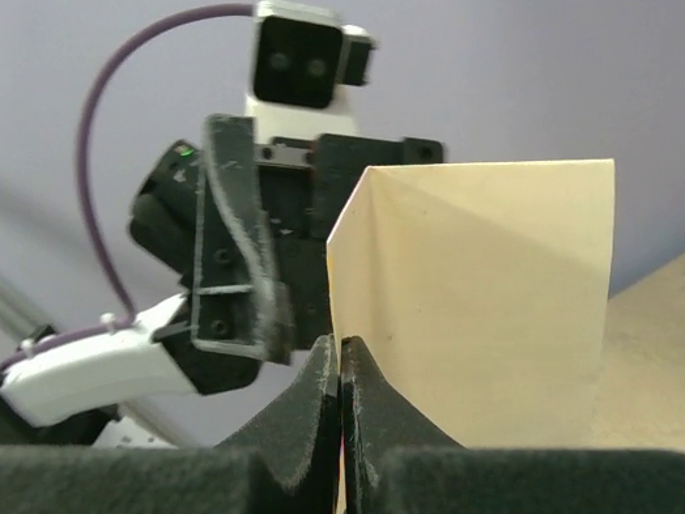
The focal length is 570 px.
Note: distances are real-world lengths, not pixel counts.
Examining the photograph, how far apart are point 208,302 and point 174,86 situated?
1.570ft

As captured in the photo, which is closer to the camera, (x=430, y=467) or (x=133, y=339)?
(x=430, y=467)

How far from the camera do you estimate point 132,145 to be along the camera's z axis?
67.9cm

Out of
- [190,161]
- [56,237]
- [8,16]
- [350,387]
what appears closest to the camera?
[350,387]

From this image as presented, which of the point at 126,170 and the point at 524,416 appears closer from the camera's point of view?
the point at 524,416

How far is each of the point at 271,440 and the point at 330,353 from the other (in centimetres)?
5.0

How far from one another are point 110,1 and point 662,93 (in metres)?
0.620

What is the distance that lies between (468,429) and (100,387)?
1.107 ft

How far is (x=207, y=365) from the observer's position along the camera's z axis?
0.378 m

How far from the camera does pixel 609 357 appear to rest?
63.3 centimetres

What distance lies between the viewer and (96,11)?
61.6cm

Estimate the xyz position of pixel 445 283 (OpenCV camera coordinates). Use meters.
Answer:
(0.032, 0.008, 0.177)

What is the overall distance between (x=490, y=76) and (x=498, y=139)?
0.237 ft

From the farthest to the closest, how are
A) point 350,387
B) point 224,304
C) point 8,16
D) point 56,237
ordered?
point 56,237 → point 8,16 → point 224,304 → point 350,387

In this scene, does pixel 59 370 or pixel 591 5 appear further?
pixel 591 5

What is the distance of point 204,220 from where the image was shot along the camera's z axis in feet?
0.809

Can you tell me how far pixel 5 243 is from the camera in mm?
729

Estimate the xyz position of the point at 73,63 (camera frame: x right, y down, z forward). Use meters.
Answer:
(-0.298, -0.214, 0.638)

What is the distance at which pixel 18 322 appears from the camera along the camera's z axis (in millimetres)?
754

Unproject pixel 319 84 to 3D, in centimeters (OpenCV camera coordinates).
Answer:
(-1.1, -8.2, 27.6)

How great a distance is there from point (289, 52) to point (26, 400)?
372 millimetres

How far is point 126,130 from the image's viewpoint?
2.207 feet

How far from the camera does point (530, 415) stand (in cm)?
18.9
